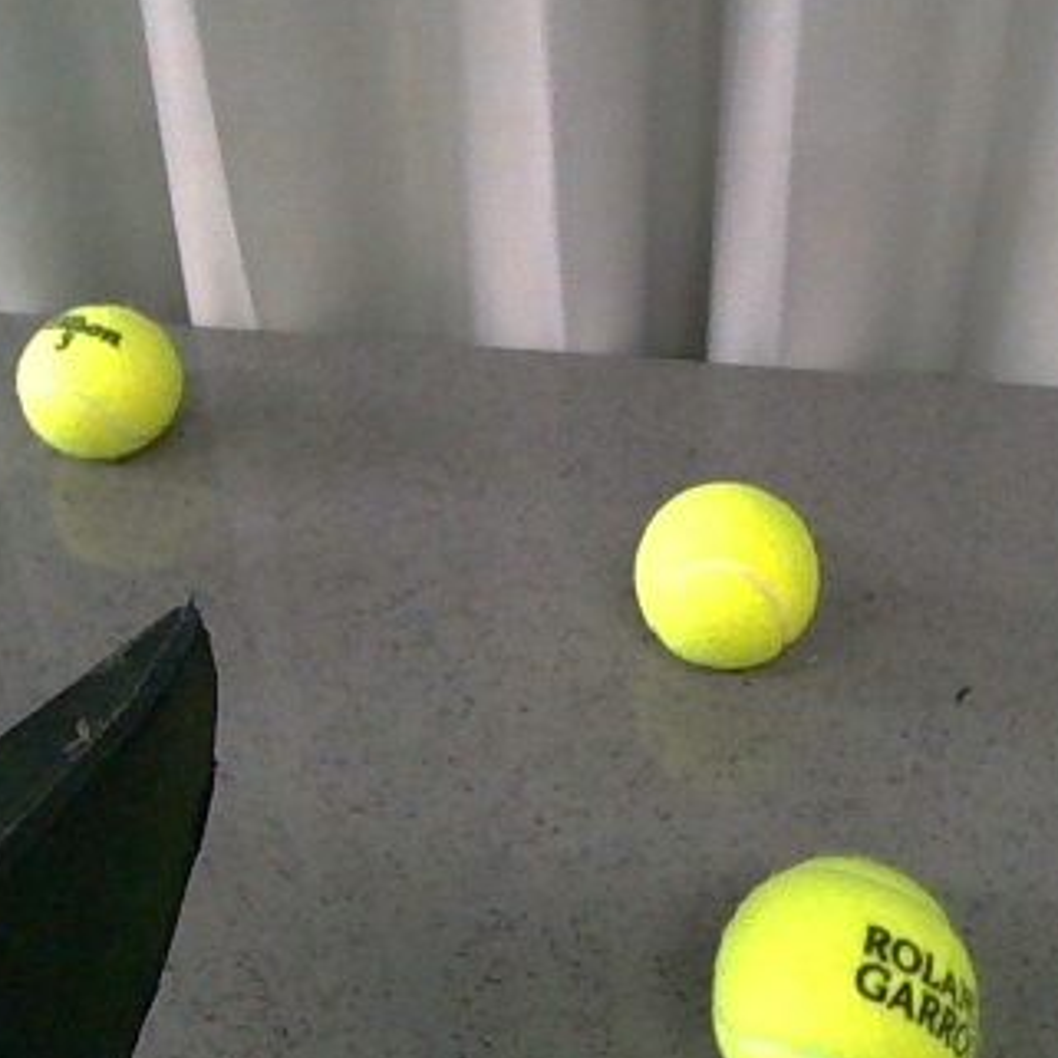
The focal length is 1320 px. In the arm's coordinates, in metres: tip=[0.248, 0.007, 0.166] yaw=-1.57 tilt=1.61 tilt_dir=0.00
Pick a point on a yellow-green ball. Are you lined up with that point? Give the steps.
Yellow-green ball: pixel (723, 565)
Spot straight below the gripper: below the image
Offset right in the image ≈ 0.019 m
Offset up in the image ≈ 0.290 m
Image right, in the arm's axes = (cos(yaw), sin(yaw)) = (cos(-1.57), sin(-1.57)) = (0.001, -1.000)
Image up, in the arm's axes = (-sin(yaw), cos(yaw)) = (1.000, 0.001)
Move = offset right × image right + offset up × image up = 0.019 × (0.001, -1.000) + 0.290 × (1.000, 0.001) = (0.290, -0.019) m
New position = tip + move = (0.248, 0.007) + (0.290, -0.019) = (0.538, -0.012) m
Length of the move = √(0.290² + (-0.019)²) = 0.291 m
Lined up (within 0.02 m)? 0.291 ≥ 0.02, so no
